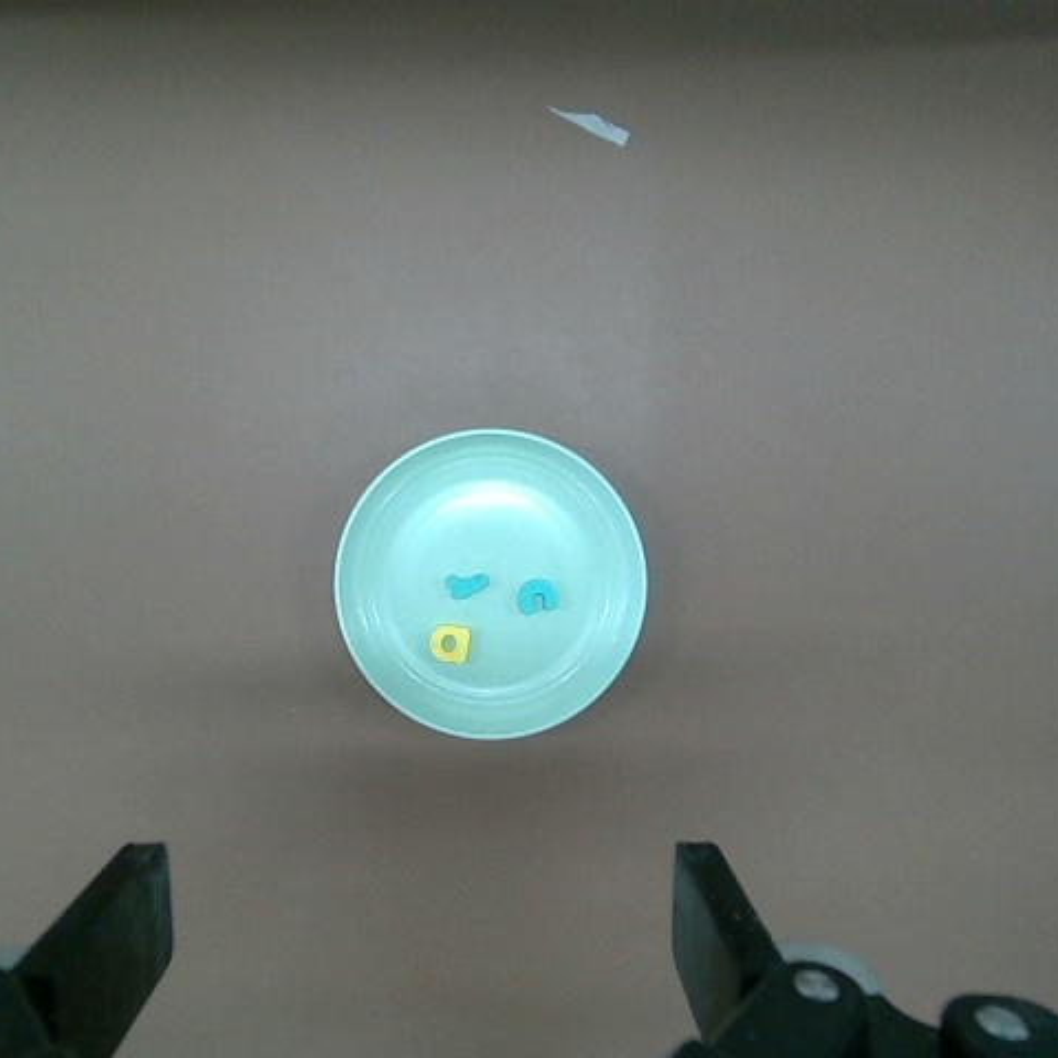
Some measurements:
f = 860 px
[request] I'm curious how wide the round pale mint-green plate seen at (503, 512) is. In inches, please. Answer in a sentence.
[reply] The physical width of the round pale mint-green plate seen at (503, 512) comes out to 7.8 inches.
[request] What depth does the camera see the round pale mint-green plate seen at (503, 512) at in inches? Answer in a sentence.
[reply] In this image, the depth of the round pale mint-green plate seen at (503, 512) is roughly 22.0 inches.
